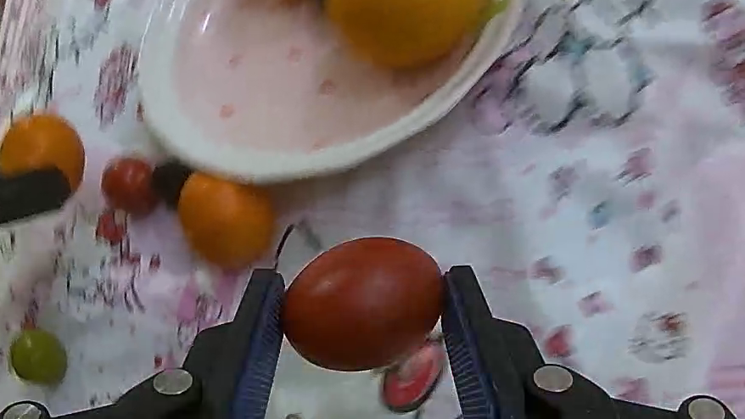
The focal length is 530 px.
How wide is the oval red tomato at pixel [366, 304] where the fingers would close on it? Roughly is fine. Reply in plain English.
I'd estimate 4 centimeters.

How far do you reckon the small red tomato at pixel [130, 185] is from the oval red tomato at pixel [366, 304]? Roughly is fine. Reply in plain English.
Roughly 17 centimeters in a straight line.

Camera-to-oval red tomato at pixel [366, 304] range? Roughly is fine. Reply in plain English.
The depth is 11 centimeters.

Tell me the distance from the viewpoint to the small red tomato at pixel [130, 185]. Roughly is fine. Reply in plain English.
The camera is 23 centimeters from the small red tomato at pixel [130, 185].

